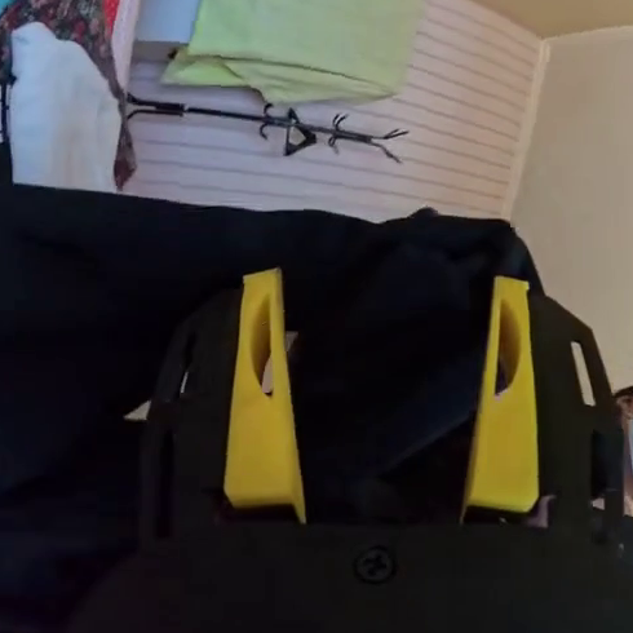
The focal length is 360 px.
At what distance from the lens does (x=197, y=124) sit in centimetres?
143.8

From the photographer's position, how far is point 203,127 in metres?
1.451

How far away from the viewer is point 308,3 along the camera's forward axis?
1.066 meters

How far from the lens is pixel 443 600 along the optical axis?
0.043 meters

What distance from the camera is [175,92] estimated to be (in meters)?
1.312

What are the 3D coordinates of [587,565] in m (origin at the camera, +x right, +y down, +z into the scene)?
(0.041, 0.043, 0.040)

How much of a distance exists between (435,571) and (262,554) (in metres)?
0.027

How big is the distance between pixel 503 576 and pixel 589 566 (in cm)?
1.5

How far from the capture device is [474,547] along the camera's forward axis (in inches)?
1.88

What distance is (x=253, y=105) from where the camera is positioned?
1416 mm

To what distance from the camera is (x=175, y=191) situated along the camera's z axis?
1573 millimetres

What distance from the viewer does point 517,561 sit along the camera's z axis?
44 mm

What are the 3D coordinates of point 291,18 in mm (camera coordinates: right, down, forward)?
(-151, -1087, 1085)

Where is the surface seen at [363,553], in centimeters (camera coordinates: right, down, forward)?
(0.6, 3.7, 5.1)
